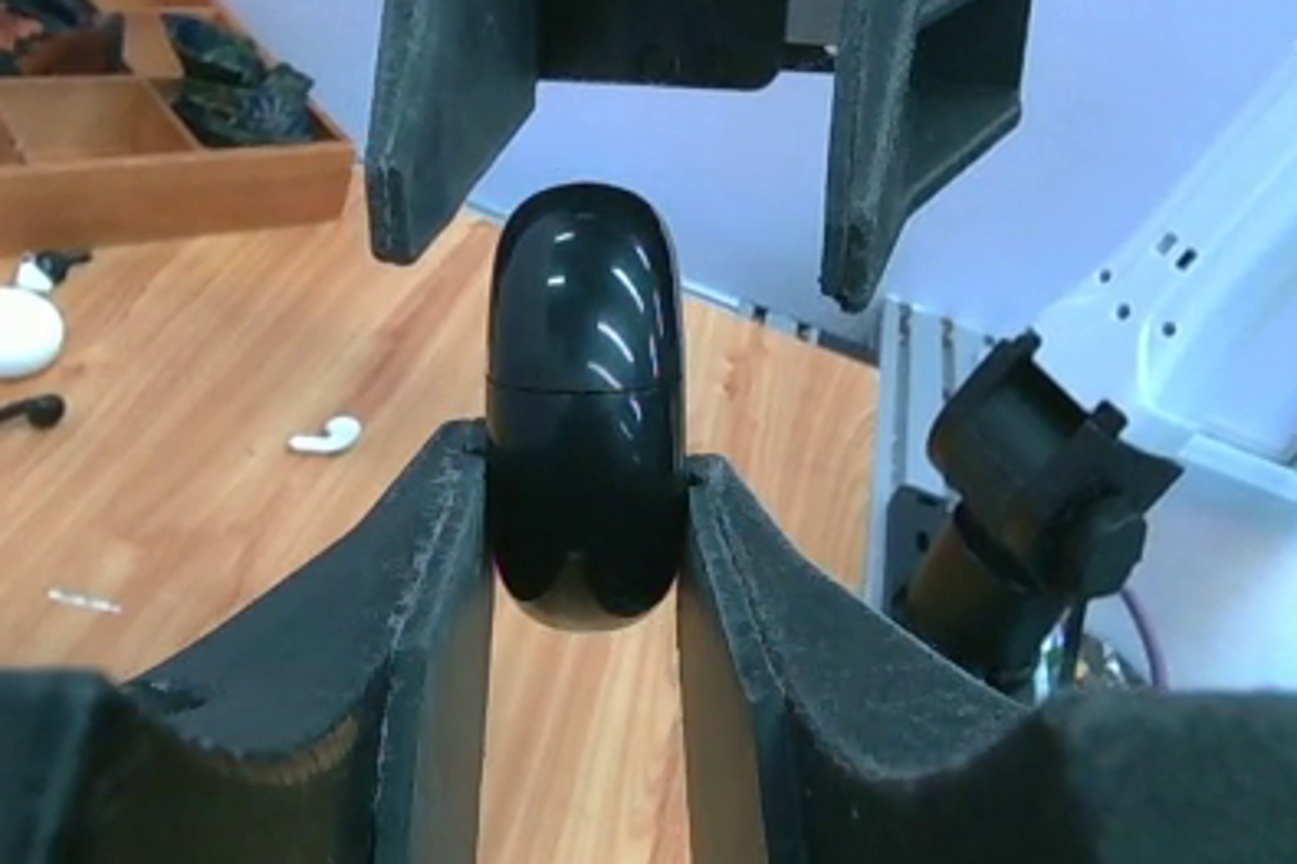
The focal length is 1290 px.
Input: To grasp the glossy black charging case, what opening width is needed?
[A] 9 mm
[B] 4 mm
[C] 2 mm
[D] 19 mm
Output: D
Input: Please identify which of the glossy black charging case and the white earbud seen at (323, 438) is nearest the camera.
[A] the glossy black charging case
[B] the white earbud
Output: A
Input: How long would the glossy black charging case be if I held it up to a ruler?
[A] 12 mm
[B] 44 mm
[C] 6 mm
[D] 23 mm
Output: B
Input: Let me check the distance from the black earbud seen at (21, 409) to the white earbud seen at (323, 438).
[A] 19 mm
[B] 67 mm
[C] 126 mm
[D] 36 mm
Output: C
